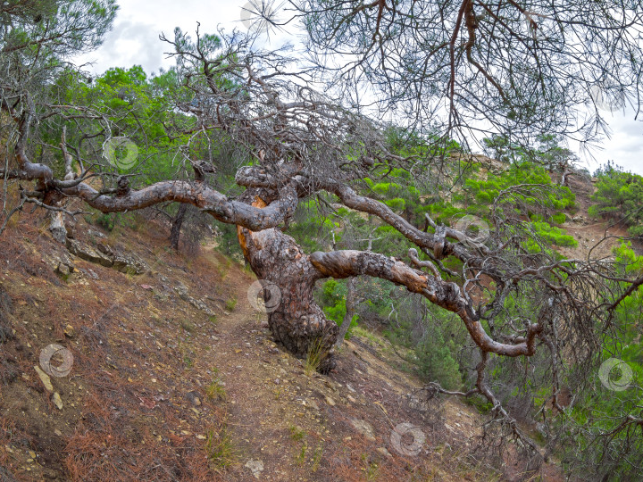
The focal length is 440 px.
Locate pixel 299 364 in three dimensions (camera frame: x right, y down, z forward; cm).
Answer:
(-29, 163, 585)

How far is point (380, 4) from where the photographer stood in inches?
112

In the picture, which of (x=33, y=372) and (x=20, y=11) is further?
(x=20, y=11)

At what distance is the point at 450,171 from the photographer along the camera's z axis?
556 cm

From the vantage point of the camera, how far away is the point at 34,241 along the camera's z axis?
5608mm

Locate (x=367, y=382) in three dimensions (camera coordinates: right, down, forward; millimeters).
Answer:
(723, 2235, 7031)

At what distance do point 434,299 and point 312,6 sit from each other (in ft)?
10.5

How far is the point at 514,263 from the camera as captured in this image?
4965mm

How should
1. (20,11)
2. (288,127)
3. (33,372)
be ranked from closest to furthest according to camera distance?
(33,372) → (288,127) → (20,11)

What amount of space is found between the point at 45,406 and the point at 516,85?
4.14 meters

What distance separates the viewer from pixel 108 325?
488cm

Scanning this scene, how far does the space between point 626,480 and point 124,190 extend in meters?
6.81

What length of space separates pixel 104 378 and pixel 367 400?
3.49 m

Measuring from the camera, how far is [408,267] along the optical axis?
17.0 ft

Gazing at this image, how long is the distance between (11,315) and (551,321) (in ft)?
15.3

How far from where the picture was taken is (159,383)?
14.5 ft

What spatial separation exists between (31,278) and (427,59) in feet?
14.6

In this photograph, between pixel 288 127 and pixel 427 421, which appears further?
pixel 427 421

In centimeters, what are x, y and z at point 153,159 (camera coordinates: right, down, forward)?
(-369, -179, 969)

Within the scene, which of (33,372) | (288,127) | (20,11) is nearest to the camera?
(33,372)

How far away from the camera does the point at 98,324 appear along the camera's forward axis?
15.3 feet

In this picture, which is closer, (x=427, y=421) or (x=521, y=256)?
(x=521, y=256)

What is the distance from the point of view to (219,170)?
7.94 m
